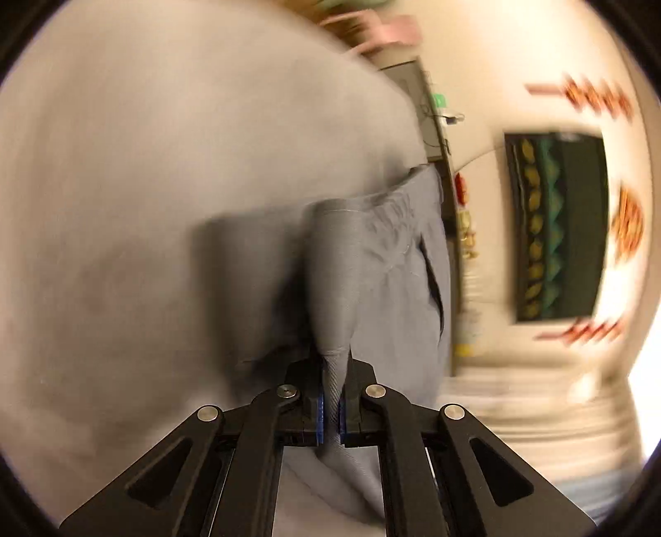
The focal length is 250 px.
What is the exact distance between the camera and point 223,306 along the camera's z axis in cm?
10.5

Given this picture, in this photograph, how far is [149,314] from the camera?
0.077m

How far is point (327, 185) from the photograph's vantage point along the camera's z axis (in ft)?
0.560

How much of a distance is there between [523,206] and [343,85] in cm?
160.2

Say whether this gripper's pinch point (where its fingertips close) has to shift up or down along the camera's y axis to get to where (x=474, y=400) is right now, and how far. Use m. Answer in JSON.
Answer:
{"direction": "down", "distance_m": 0.988}

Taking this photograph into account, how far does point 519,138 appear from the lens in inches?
42.28

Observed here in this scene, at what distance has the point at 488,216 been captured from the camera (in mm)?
1461

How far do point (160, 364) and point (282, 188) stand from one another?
10.8cm

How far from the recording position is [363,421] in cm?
6.9

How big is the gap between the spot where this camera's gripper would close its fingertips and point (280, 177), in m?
0.093

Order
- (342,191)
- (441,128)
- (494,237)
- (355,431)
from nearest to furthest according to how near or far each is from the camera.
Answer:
1. (355,431)
2. (342,191)
3. (441,128)
4. (494,237)

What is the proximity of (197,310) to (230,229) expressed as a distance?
39mm

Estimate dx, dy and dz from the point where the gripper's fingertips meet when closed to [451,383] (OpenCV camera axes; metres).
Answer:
(1.007, 0.861, 1.658)

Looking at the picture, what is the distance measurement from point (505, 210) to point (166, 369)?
186.1cm

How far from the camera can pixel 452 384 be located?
1.784 m

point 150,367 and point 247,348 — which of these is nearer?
point 150,367

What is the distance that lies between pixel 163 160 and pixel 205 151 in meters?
0.022

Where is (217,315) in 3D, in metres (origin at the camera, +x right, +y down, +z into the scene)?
(-0.048, 0.018, 0.102)

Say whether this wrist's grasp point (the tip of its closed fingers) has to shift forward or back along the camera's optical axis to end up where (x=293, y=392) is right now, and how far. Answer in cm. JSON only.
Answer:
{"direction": "back", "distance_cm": 5.1}

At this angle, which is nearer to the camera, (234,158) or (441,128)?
(234,158)

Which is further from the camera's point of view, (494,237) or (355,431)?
(494,237)

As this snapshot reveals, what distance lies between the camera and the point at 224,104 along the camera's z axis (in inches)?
3.95

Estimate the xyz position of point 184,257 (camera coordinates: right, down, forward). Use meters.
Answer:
(-0.057, -0.007, 0.090)

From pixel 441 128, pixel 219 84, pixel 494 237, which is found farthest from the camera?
pixel 494 237

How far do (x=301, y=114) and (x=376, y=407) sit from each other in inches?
6.84

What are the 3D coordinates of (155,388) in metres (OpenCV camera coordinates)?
(-0.066, 0.043, 0.075)

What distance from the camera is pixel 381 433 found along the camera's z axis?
2.55 inches
